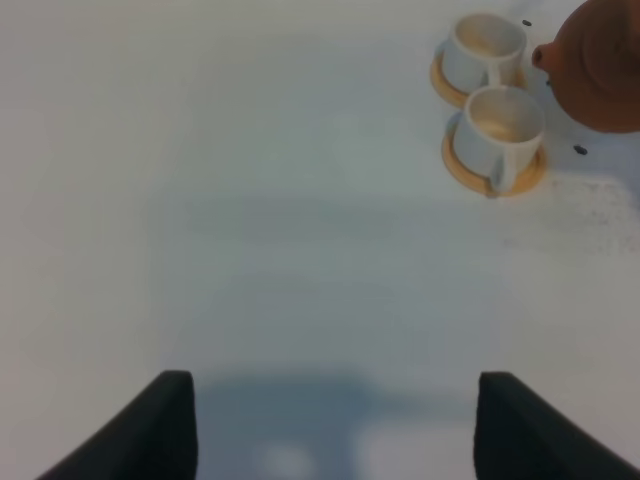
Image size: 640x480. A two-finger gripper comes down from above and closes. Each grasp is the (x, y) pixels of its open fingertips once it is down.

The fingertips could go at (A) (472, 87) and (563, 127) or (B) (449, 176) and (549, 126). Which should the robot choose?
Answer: B

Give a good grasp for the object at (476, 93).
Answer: [[440, 125], [546, 164]]

